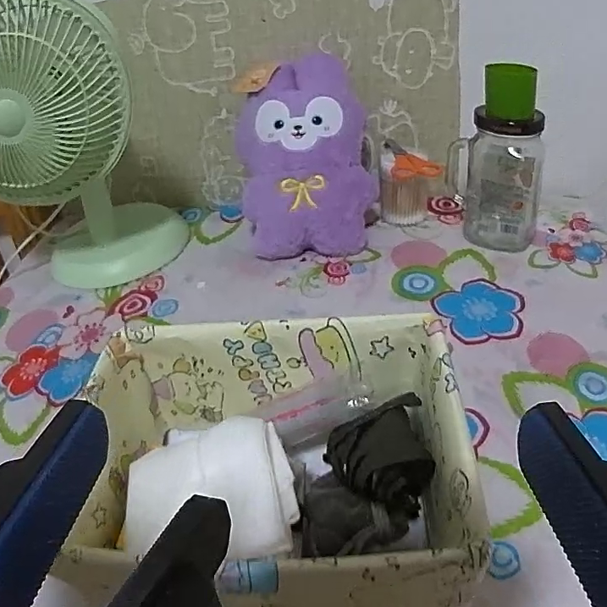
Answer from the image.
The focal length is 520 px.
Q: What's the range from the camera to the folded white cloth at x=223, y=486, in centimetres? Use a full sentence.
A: From the viewpoint of this photo, the folded white cloth at x=223, y=486 is 22.0cm away.
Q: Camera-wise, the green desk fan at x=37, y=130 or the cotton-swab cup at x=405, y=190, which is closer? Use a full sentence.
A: Comparing the green desk fan at x=37, y=130 with the cotton-swab cup at x=405, y=190, the nearer to the camera is the green desk fan.
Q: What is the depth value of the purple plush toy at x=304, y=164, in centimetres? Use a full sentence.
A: The photo places the purple plush toy at x=304, y=164 at a depth of 50.9cm.
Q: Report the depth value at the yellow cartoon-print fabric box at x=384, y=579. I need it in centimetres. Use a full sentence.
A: The estimated depth of the yellow cartoon-print fabric box at x=384, y=579 from the camera is 16.6cm.
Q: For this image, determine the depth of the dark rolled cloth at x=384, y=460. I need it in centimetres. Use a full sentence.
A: From the viewpoint of this photo, the dark rolled cloth at x=384, y=460 is 22.2cm away.
